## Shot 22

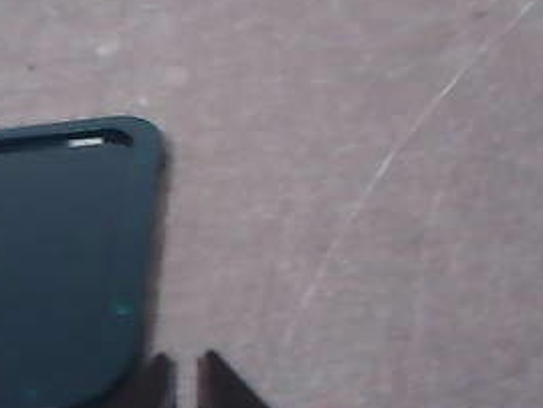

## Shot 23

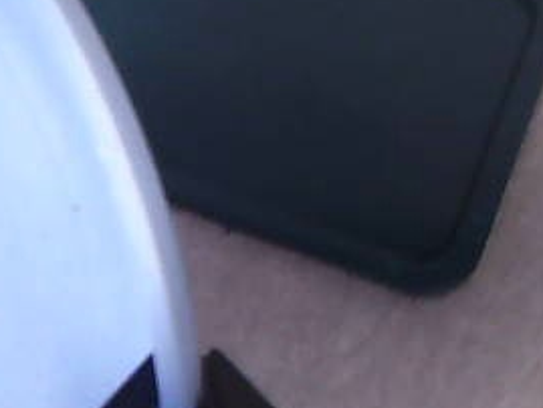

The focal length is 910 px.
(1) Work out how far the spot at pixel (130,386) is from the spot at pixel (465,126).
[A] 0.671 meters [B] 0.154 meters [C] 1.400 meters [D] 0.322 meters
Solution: [D] 0.322 meters
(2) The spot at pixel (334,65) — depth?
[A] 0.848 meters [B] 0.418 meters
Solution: [B] 0.418 meters
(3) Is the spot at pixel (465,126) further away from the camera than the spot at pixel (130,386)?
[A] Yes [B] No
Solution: [A] Yes
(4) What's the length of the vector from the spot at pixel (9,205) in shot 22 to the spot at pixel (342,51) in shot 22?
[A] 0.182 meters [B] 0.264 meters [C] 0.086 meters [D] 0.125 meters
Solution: [A] 0.182 meters
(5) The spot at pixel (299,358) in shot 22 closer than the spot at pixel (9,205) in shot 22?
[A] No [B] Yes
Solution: [B] Yes
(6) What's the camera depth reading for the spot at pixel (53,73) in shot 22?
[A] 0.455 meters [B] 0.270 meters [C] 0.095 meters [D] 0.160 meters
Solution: [A] 0.455 meters
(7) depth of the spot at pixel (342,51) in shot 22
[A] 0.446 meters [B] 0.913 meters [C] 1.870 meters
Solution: [A] 0.446 meters
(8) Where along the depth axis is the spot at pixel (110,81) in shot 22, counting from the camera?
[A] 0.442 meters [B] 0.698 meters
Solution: [A] 0.442 meters
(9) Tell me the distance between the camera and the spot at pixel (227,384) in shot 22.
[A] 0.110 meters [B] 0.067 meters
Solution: [A] 0.110 meters
